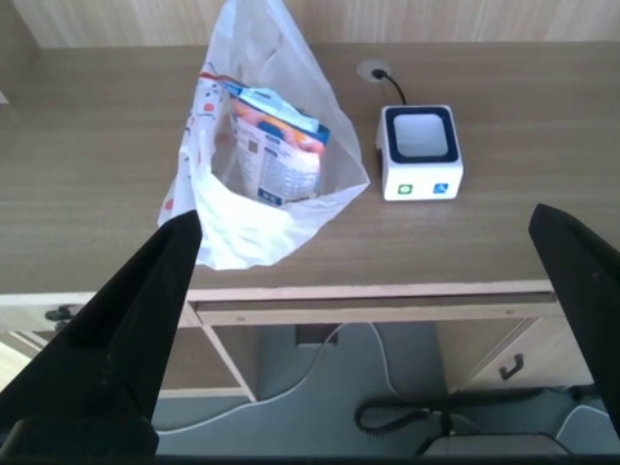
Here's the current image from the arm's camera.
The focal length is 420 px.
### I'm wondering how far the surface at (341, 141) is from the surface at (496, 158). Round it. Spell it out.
Twenty-three centimetres.

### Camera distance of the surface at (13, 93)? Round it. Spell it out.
Sixty-eight centimetres.

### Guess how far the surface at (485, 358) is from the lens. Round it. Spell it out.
Eighty-four centimetres.

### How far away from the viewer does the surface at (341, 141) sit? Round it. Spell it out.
Fifty-five centimetres.

